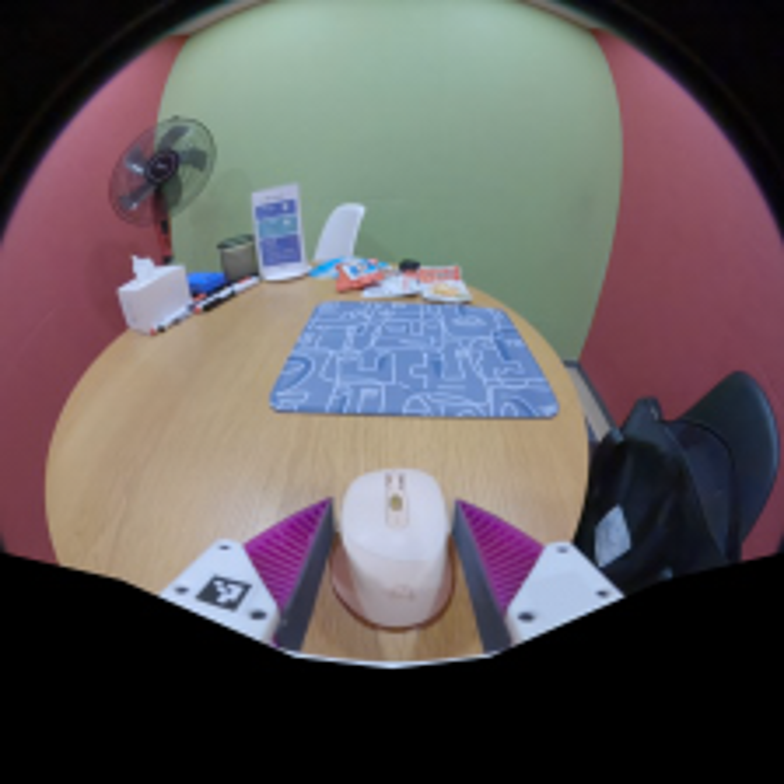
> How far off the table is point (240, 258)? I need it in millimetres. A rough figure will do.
55
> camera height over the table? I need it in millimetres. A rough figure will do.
201
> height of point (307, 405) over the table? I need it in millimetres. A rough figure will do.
0
